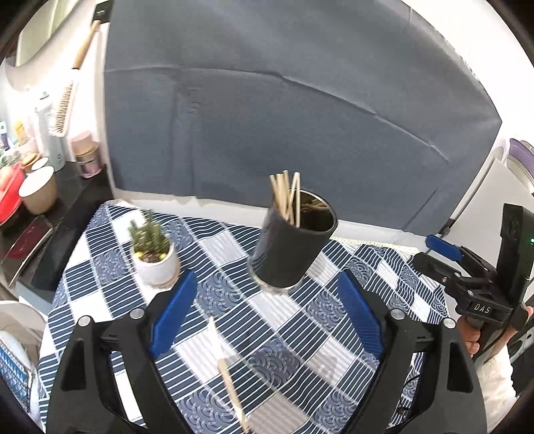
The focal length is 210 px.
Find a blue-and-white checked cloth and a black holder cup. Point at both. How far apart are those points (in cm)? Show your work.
Blue-and-white checked cloth: pixel (301, 368), depth: about 26.3 cm
Black holder cup: pixel (286, 250), depth: about 29.5 cm
Difference across the image: about 19.8 cm
Depth difference = 29.5 - 26.3 = 3.2 cm
Distance = sqrt(difference across the image^2 + depth difference^2) = sqrt(19.8^2 + 3.2^2) = 20.1 cm
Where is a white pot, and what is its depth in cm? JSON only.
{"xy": [160, 273], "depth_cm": 28.0}
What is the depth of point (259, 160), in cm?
42.7
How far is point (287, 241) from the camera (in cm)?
28.4
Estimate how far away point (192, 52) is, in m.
0.260
